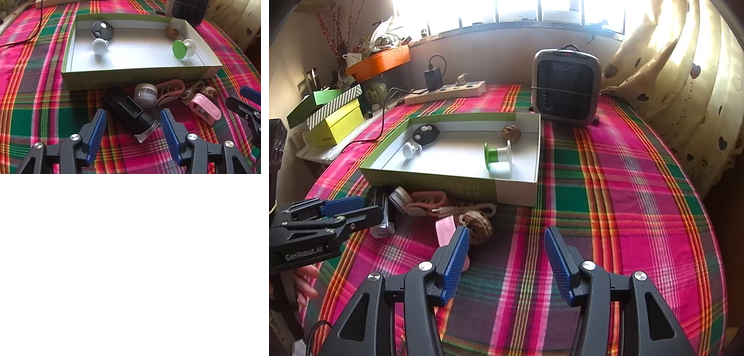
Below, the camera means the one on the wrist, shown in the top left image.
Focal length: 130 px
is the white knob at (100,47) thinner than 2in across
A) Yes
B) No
A
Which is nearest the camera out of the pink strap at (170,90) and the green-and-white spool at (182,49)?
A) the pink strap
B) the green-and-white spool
A
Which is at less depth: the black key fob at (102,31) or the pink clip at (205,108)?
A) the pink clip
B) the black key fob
A
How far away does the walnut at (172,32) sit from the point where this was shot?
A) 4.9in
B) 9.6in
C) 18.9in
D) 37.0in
B
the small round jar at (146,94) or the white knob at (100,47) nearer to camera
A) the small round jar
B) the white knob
A
